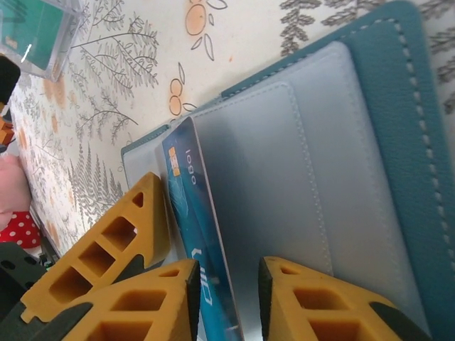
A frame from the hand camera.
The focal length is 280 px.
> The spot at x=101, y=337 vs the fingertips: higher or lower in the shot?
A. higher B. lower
B
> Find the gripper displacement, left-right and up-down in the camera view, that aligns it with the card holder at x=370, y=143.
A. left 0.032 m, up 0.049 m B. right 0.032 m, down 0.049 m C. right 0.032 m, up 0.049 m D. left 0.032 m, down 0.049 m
C
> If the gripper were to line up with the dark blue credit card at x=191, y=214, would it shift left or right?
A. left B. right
A
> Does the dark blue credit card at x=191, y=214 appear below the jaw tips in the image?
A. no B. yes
A
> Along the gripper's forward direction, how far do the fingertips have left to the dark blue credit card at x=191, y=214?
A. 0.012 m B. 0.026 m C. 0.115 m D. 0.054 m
A
